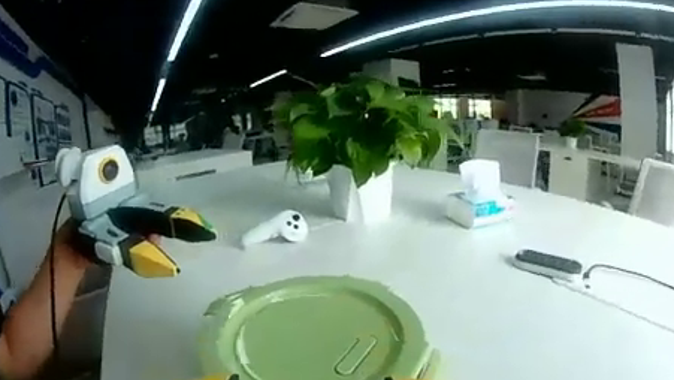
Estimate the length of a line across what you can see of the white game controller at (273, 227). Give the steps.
Real span ≈ 11.2 cm
Endpoints: (249, 230), (307, 225)
Span in the image = sqrt((307 - 249)^2 + (230 - 225)^2) = 58 px
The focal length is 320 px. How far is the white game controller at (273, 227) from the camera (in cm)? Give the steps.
Distance = focal length * real span / span in the image = 320 * 11.2 / 58 = 61.8 cm
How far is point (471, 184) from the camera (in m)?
0.620
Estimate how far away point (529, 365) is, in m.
0.240
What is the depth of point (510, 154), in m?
1.709
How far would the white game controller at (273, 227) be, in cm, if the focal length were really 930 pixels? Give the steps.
Distance = focal length * real span / span in the image = 930 * 11.2 / 58 = 179.6 cm
